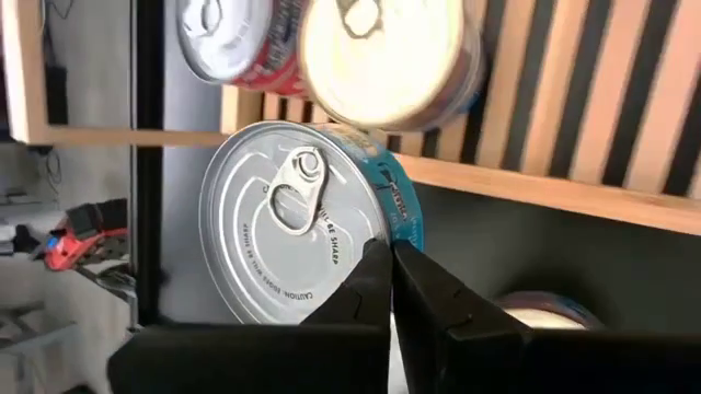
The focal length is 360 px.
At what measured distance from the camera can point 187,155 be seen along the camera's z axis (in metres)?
0.38

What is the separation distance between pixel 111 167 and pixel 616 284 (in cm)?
235.2

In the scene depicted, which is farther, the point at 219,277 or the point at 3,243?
the point at 3,243

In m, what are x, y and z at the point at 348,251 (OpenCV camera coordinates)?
(-0.002, 0.017, 0.118)

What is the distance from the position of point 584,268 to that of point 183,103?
0.39 meters

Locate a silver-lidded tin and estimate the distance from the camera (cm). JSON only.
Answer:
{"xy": [292, 222], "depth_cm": 12.8}

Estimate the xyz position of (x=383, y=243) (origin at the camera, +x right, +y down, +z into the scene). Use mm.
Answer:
(9, 13, 108)

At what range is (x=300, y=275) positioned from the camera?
0.13 metres

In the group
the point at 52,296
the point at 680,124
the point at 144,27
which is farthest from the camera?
the point at 52,296

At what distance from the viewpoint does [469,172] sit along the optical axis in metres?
0.22

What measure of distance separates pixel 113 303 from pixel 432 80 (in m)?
2.43

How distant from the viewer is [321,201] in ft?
0.40

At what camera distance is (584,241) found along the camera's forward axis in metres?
0.21

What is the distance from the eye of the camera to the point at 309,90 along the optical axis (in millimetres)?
186

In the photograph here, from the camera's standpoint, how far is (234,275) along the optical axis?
5.72 inches

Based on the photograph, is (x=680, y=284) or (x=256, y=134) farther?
(x=680, y=284)

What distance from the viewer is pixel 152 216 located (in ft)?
1.36

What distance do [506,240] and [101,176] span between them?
2408 millimetres
